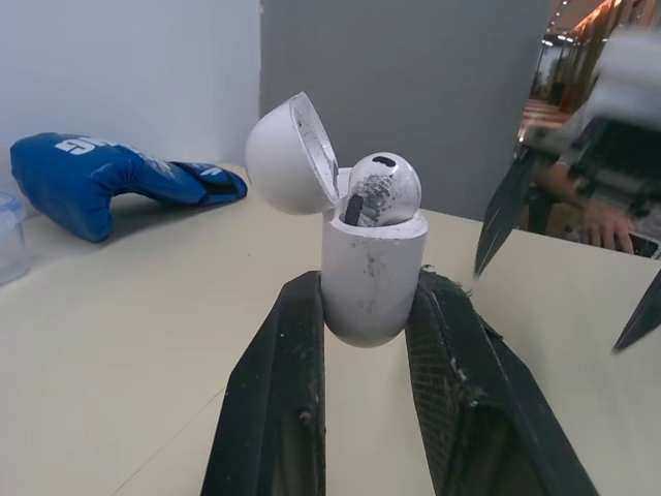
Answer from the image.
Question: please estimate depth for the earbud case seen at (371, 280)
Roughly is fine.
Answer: 8 cm

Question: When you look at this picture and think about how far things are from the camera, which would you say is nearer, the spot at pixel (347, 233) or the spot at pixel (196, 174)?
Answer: the spot at pixel (347, 233)

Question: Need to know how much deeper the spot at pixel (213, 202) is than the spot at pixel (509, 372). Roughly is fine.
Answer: 52 cm

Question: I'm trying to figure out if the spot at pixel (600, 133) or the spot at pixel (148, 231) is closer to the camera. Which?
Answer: the spot at pixel (600, 133)

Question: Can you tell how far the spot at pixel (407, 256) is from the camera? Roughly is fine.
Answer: 7 cm

